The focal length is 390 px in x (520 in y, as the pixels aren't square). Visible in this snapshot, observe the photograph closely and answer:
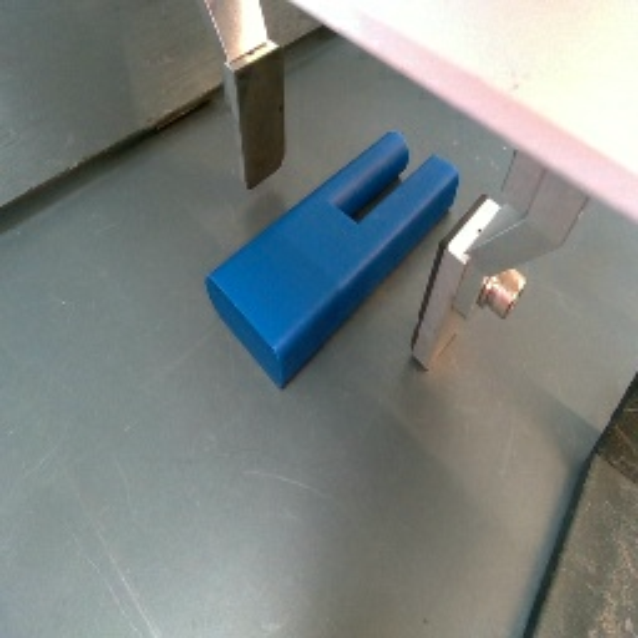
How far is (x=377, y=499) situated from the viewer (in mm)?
107

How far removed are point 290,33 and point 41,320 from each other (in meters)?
0.18

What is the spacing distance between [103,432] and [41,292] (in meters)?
0.06

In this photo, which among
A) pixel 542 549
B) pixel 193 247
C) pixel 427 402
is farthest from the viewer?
pixel 193 247

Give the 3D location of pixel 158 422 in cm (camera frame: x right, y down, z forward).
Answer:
(-4.7, 2.3, 11.9)

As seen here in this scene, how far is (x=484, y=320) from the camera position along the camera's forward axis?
138 millimetres

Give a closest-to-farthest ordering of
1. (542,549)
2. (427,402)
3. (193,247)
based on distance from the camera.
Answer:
(542,549)
(427,402)
(193,247)

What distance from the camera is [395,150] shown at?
0.17 m

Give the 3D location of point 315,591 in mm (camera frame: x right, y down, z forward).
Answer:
(1, 50, 96)

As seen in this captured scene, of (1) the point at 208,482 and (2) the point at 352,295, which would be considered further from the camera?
(2) the point at 352,295

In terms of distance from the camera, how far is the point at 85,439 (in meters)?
0.12

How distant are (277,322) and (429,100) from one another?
6.13 inches

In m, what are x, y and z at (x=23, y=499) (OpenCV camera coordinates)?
(-0.080, 0.037, 0.107)

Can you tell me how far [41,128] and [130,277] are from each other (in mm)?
70

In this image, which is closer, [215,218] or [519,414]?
[519,414]

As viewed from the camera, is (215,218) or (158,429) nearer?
(158,429)

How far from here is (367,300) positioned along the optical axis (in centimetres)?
14.3

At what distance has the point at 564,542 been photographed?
3.77 inches

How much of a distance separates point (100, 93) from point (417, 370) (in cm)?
16.8

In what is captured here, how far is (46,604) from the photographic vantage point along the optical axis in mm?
95

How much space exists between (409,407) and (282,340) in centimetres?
4.3

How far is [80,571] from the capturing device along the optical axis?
9.8 cm

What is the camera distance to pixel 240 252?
13.5 centimetres
